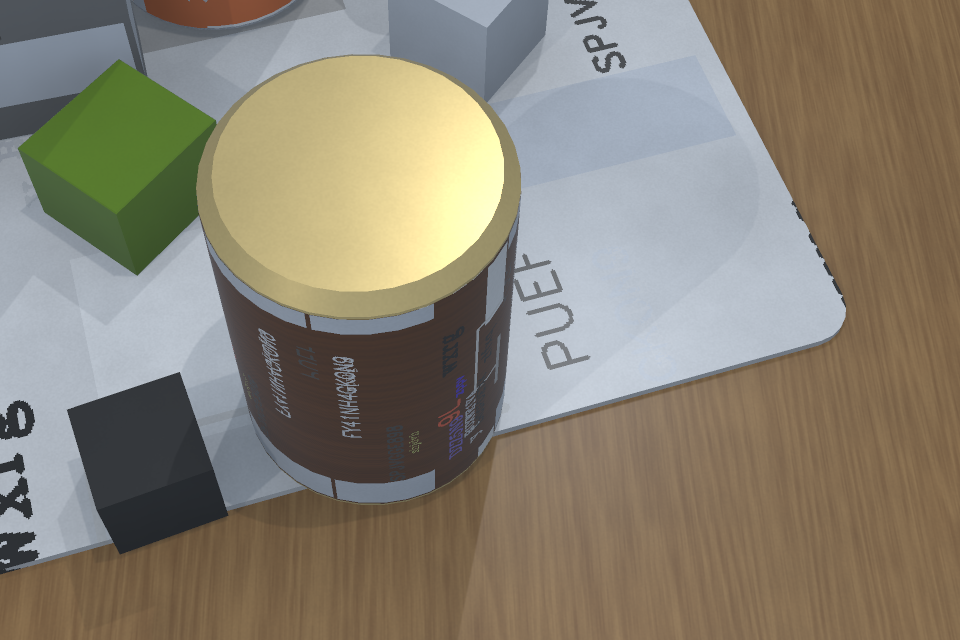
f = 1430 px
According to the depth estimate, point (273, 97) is 33.2 cm from the camera.
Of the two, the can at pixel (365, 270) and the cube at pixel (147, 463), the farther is the cube.
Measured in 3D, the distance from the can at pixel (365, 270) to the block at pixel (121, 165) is 13.8 cm.
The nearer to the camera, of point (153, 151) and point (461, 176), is point (461, 176).
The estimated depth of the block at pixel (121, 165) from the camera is 41.5 cm.
